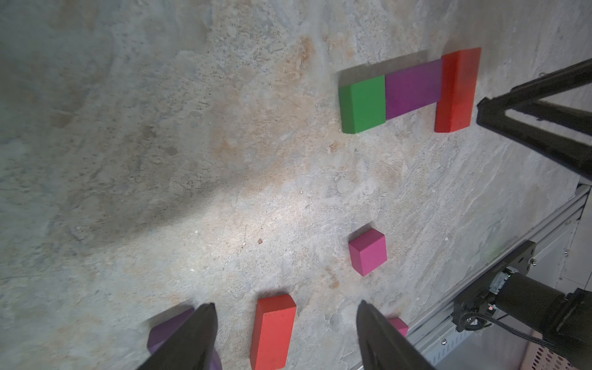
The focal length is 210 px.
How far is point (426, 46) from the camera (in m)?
0.16
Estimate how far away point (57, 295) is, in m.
0.11
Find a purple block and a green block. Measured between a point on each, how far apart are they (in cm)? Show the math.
Purple block: pixel (414, 85), depth ≈ 15.1 cm
Green block: pixel (362, 96), depth ≈ 13.6 cm
Offset across the image ≈ 4.5 cm
Depth offset = 15.1 - 13.6 = 1.5 cm
Straight-line distance = √(offset across the image² + depth offset²) = √(4.5² + 1.5²) = 4.7 cm
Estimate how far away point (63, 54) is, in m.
0.09
